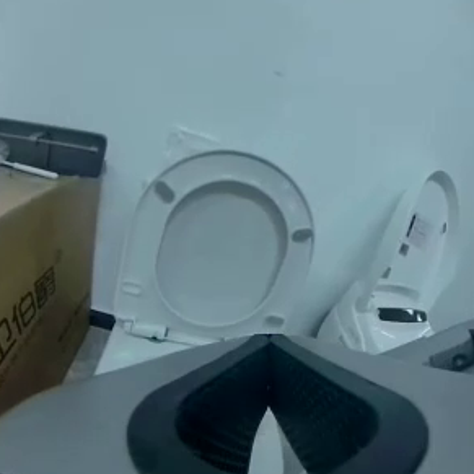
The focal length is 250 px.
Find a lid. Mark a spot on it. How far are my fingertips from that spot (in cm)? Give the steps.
Where the fingertips would meet: at (281, 327), depth: about 11.0 cm
Lid: at (217, 259), depth: about 47.2 cm
Ahead = object depth - fingertip depth = 47.2 - 11.0 = 36.2 cm
Right of the fingertips: about -10.0 cm
Down from the fingertips: about 3.7 cm
Distance = sqrt(ahead^2 + right^2 + down^2) = sqrt(36.2^2 + (-10.0)^2 + 3.7^2) = 37.7 cm
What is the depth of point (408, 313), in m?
0.79
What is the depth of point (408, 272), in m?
0.84
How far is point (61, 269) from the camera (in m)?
0.50
